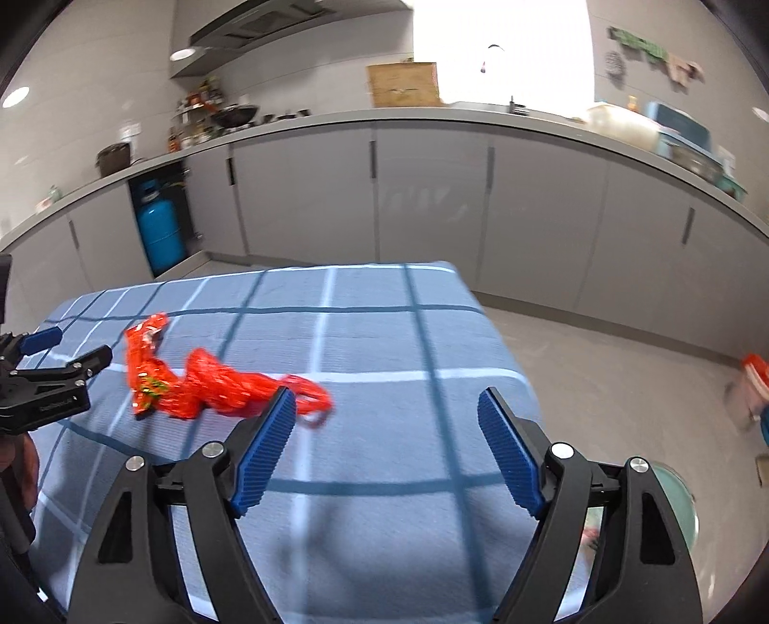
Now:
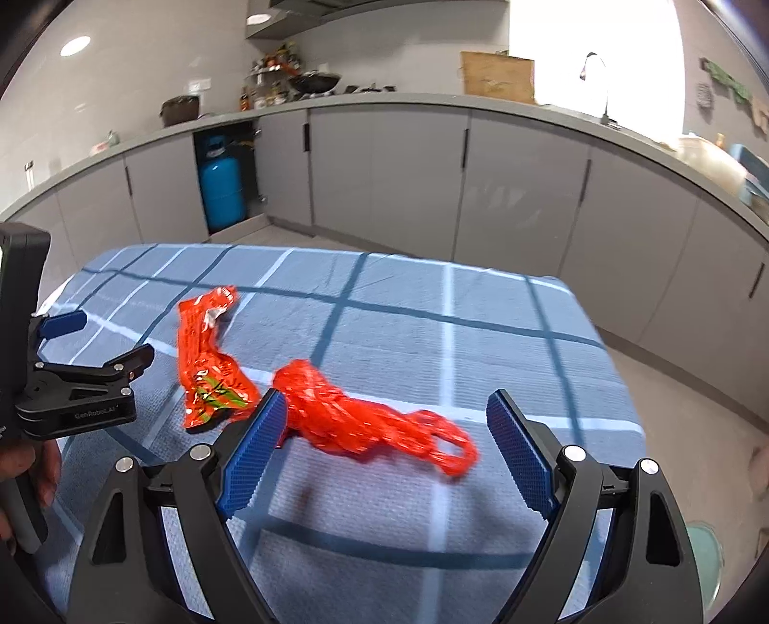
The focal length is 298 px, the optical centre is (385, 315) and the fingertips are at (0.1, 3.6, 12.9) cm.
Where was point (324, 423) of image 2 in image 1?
[215, 389]
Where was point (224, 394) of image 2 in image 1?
[158, 386]
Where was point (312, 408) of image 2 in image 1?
[207, 379]
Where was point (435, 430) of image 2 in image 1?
[298, 388]
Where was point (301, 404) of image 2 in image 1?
[201, 379]
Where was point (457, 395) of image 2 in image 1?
[323, 363]
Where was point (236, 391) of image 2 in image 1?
[166, 383]
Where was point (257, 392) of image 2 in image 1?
[180, 381]
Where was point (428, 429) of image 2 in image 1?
[292, 388]
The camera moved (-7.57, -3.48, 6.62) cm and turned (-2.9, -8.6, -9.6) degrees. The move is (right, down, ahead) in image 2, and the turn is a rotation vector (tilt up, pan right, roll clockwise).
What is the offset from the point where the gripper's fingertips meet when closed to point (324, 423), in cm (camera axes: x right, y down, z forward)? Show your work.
In image 1: (215, 389)
Lens distortion: noticeable, but triangulation still works here
Without the rotation = (215, 389) rotated by (2.9, 8.6, 9.6) degrees = (263, 345)
Disparity in y = 345 - 423 = -78 px
Pixels from centre = 345 - 315 = 30 px
Depth = (focal length * move down - pixels from centre * move ahead) / disparity = (298 * (-3.48) - 30 * 6.62) / (-78) = (-1037.04 - 198.6) / (-78) = -1235.64 / (-78) = 15.8 cm
Right of the camera ~ -3.5 cm
Down from the camera ~ 6.2 cm
Offset = (right, down, depth) - fingertips = (-3.5, 6.2, 15.8) - (0.1, 3.6, 12.9) = (-3.6, 2.6, 2.9) cm
Would closing now pinch that exact spot? no
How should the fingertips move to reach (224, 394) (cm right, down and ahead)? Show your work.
In image 1: (158, 386)
Lens distortion: noticeable, but triangulation still works here
Without the rotation = (158, 386) rotated by (2.9, 8.6, 9.6) degrees = (217, 333)
Disparity in y = 333 - 394 = -61 px
Pixels from centre = 333 - 315 = 18 px
Depth = (focal length * move down - pixels from centre * move ahead) / disparity = (298 * (-3.48) - 18 * 6.62) / (-61) = (-1037.04 - 119.16) / (-61) = -1156.2 / (-61) = 19.0 cm
Right of the camera ~ -11.8 cm
Down from the camera ~ 5.8 cm
Offset = (right, down, depth) - fingertips = (-11.8, 5.8, 19.0) - (0.1, 3.6, 12.9) = (-11.9, 2.2, 6.1) cm
Would closing now pinch that exact spot? no
